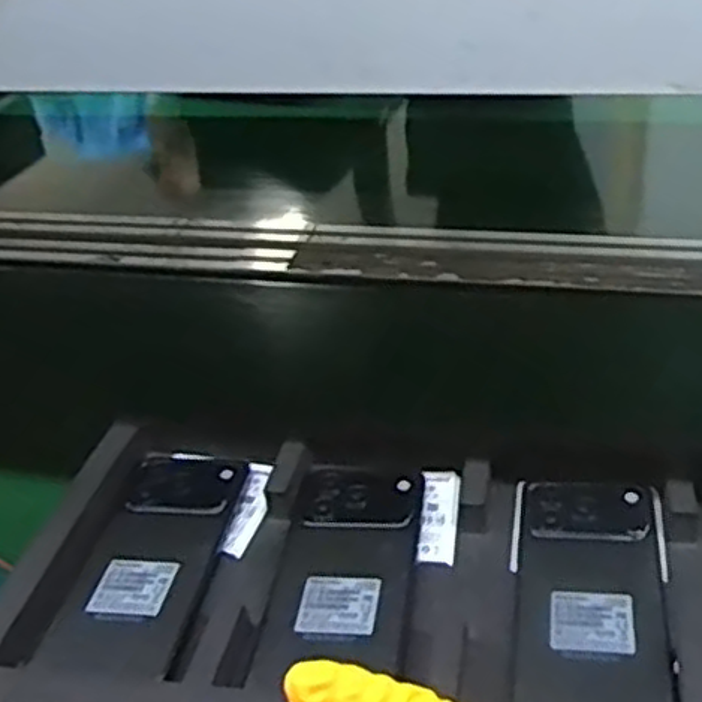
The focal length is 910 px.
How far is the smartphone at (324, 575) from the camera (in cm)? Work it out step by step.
Opposite edges: (306, 471), (275, 688)
Physical size parallel to the image plane ≈ 11.9 cm
Size in the image = √((306 - 275)² + (688 - 471)²) = 219 px
Distance = focal length · physical size / size in the image = 910 · 11.9 / 219 = 49.4 cm
